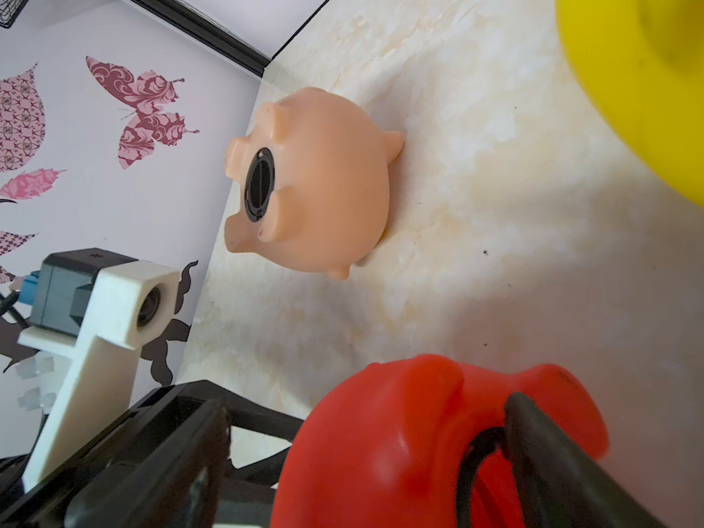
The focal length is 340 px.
**Question:** Give me the depth of the peach-pink piggy bank.
**Answer:** ~7.6 inches.

**Question:** Determine the physical width of the peach-pink piggy bank.
**Answer:** ~4.5 inches.

